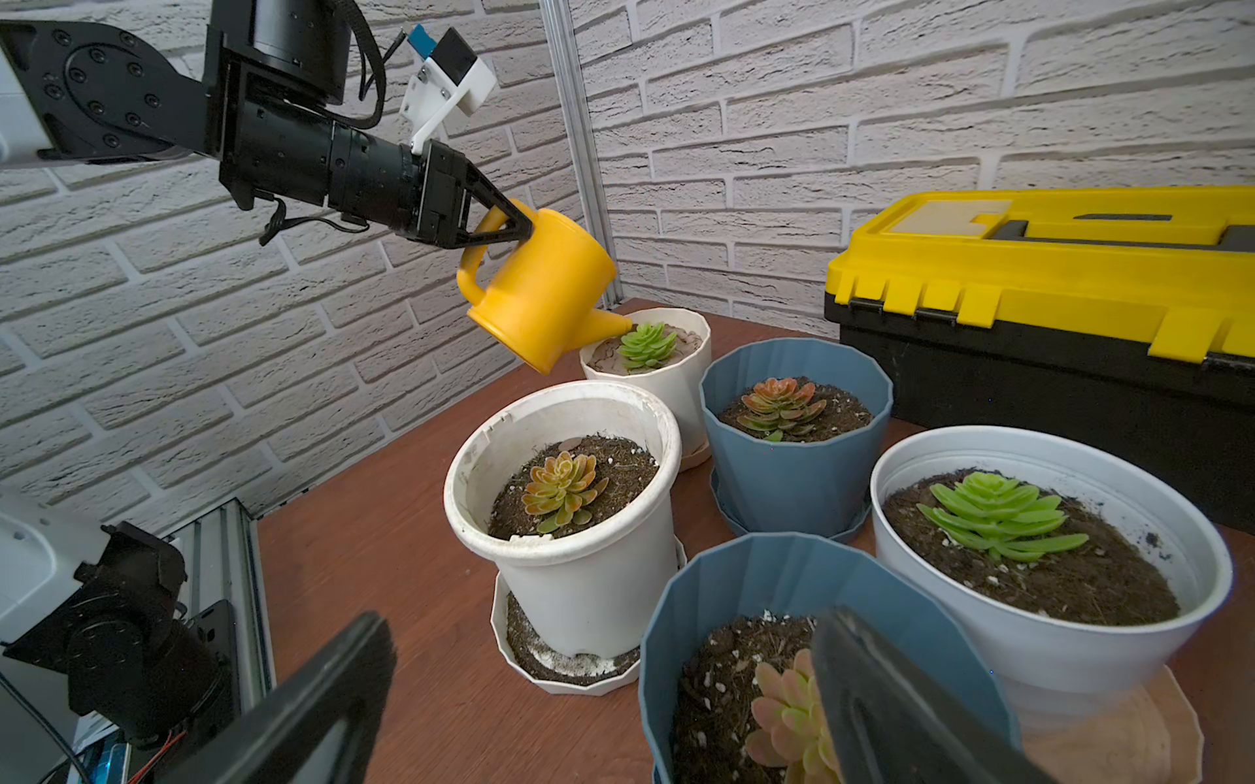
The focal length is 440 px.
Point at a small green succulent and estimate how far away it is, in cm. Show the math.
Position in the image: (1000, 513)
Endpoints: (989, 554), (1019, 483)
Span in the image = √((1019 − 989)² + (554 − 483)²) = 77 px
Physical span ≈ 4.1 cm
Depth = focal length × physical span ÷ span in the image = 440 × 4.1 ÷ 77 = 23.4 cm
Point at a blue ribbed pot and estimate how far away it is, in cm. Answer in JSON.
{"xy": [795, 485], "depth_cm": 31.1}
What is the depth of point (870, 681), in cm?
8.1
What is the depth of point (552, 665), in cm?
33.3
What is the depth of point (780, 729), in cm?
18.8
